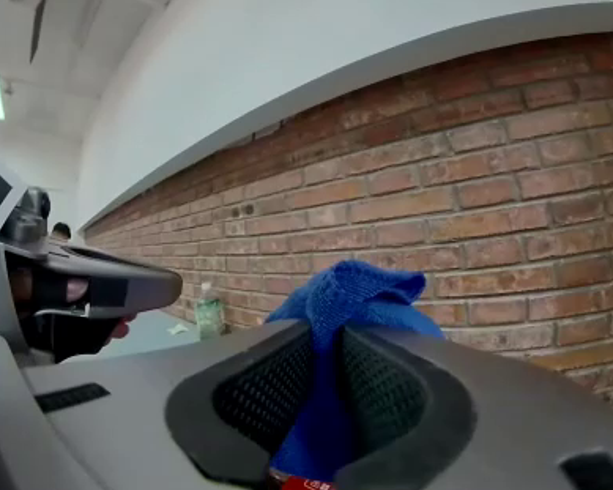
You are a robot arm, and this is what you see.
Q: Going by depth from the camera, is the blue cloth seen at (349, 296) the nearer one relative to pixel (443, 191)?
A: Yep
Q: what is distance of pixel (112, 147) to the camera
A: 141.4 centimeters
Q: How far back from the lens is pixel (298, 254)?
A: 66.0 centimeters
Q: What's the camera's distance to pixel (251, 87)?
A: 53.9 centimeters
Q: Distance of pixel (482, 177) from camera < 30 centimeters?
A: Nope
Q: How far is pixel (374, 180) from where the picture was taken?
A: 52.2 centimeters
